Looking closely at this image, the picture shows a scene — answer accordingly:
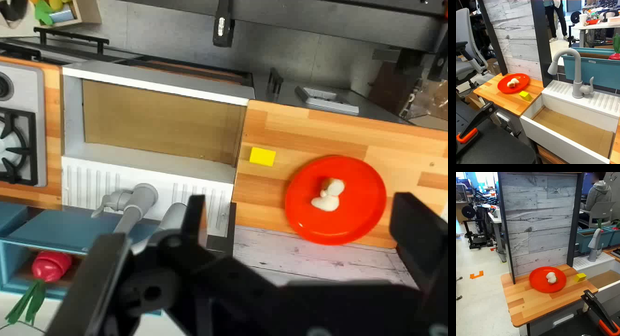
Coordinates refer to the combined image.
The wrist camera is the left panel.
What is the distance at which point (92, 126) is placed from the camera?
0.749 metres

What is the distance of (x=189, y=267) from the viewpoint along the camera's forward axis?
9.7 cm

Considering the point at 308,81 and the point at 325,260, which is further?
the point at 308,81

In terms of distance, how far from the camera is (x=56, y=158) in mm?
695

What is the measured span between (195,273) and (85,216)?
65.5 centimetres

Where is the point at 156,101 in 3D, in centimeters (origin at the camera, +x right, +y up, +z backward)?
(-13.8, 13.7, -71.4)

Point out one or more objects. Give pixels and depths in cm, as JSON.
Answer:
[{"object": "plate", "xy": [361, 212], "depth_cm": 64.1}]

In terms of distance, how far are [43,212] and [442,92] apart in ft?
4.008

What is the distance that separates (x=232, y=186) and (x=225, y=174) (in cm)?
4.8

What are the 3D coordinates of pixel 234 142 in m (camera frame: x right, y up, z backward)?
(0.022, 0.055, -0.731)

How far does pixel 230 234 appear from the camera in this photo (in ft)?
2.021

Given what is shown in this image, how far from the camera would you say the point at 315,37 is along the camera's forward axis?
44.40 inches

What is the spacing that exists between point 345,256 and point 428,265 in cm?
57.4

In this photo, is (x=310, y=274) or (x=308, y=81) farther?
(x=308, y=81)

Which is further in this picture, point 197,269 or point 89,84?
point 89,84

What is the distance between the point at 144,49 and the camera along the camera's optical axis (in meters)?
1.195

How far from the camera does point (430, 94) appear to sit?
1121 millimetres

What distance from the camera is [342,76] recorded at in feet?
3.829
